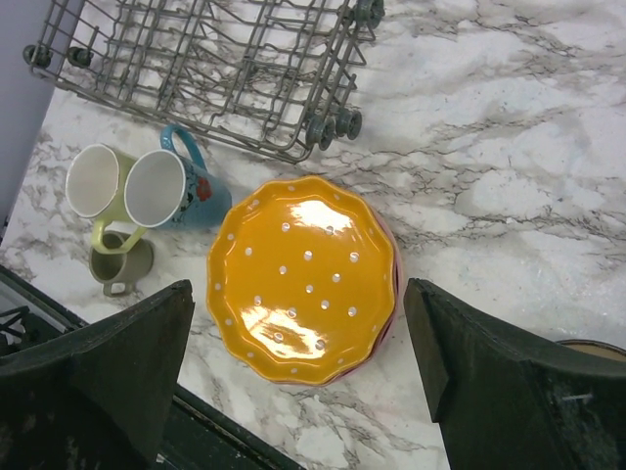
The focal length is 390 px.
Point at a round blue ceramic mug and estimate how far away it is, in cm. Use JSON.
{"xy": [170, 191], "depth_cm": 43.6}
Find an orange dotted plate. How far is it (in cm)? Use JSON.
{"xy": [300, 298], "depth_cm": 37.4}
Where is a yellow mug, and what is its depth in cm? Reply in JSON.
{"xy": [99, 170], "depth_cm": 43.1}
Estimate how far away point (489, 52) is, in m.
0.380
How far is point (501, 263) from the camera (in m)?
0.354
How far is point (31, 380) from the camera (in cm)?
6.5
